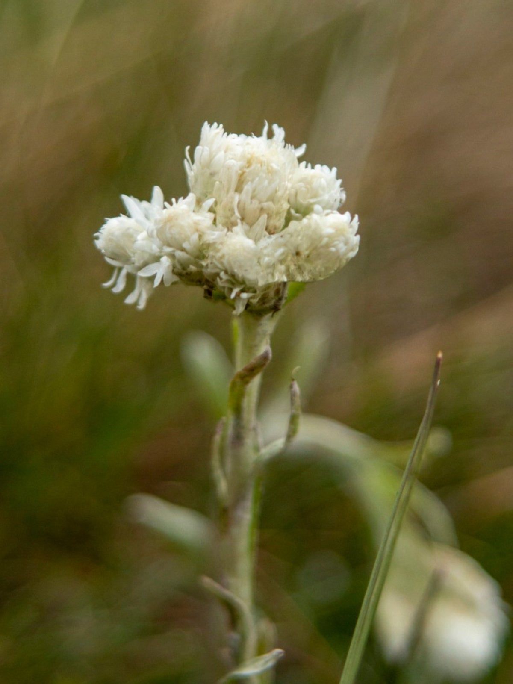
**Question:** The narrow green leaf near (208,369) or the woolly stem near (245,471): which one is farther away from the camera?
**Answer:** the narrow green leaf

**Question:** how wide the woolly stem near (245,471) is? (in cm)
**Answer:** My estimate is 0.2 cm.

